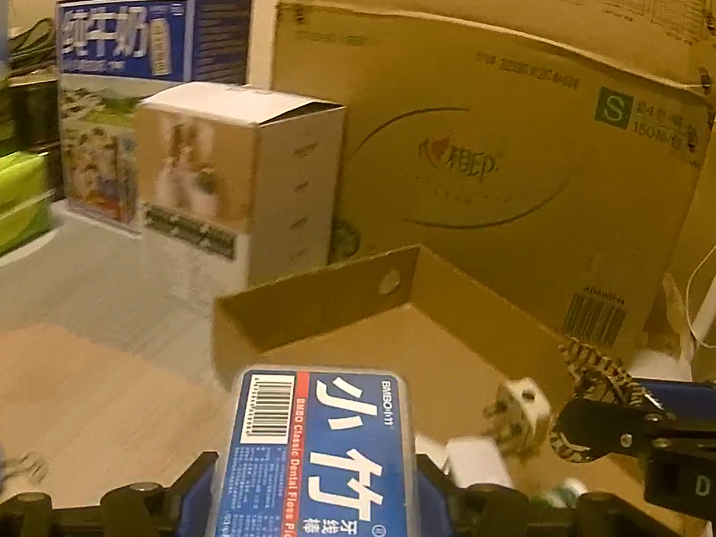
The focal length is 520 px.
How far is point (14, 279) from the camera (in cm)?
47.4
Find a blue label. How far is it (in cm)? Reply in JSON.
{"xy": [313, 501], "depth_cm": 11.7}
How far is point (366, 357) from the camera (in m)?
0.427
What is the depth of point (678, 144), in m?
0.315
